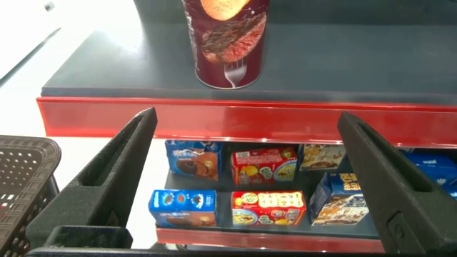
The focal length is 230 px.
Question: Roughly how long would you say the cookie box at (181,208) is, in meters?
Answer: About 0.122 m

